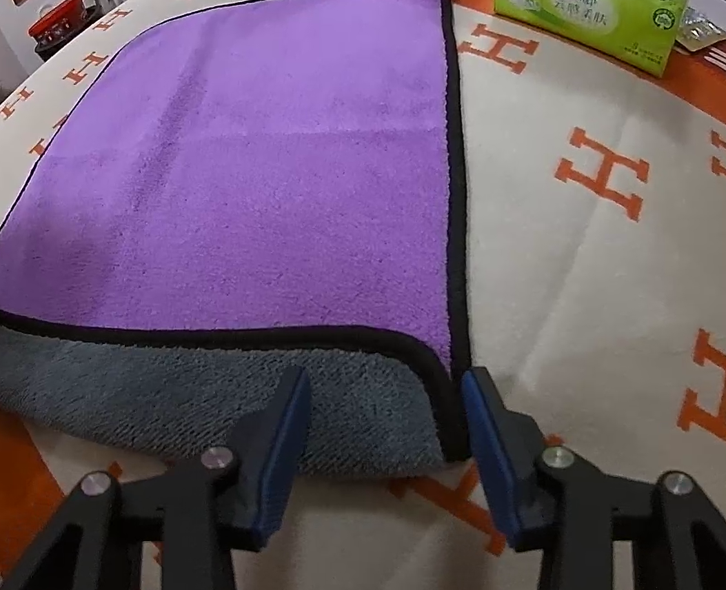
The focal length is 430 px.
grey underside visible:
yes
